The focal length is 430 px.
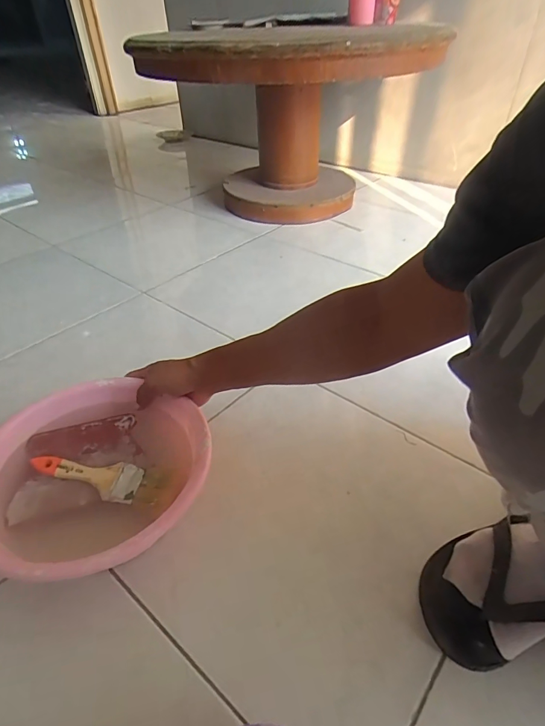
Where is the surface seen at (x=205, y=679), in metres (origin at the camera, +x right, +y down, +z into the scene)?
(-0.062, 0.297, 0.399)

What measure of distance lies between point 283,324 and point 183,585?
309 millimetres

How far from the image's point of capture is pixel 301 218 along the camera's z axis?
1209 mm

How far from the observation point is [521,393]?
17.5 cm

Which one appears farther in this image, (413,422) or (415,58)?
(415,58)

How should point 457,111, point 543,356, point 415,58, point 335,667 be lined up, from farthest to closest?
point 457,111 > point 415,58 > point 335,667 > point 543,356

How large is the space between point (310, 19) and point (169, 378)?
49.62 inches

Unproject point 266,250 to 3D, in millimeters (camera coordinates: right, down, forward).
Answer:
(-16, -294, 1109)

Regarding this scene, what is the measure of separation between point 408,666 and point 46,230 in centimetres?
134.2

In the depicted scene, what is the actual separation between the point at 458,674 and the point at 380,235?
3.330ft

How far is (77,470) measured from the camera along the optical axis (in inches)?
20.46

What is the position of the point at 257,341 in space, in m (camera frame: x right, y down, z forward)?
(-0.018, -0.026, 0.512)

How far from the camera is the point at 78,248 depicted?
1.172 m

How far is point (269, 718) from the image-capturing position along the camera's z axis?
378 mm

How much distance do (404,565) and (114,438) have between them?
0.391 m

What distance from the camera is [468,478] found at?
55.3cm

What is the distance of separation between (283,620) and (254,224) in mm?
1052

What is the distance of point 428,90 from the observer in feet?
4.088

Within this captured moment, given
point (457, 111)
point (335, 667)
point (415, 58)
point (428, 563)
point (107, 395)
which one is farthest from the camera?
point (457, 111)

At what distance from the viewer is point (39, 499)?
507 millimetres

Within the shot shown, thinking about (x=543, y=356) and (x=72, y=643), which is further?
(x=72, y=643)

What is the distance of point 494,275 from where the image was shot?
20.0 cm

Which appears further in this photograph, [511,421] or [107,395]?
[107,395]
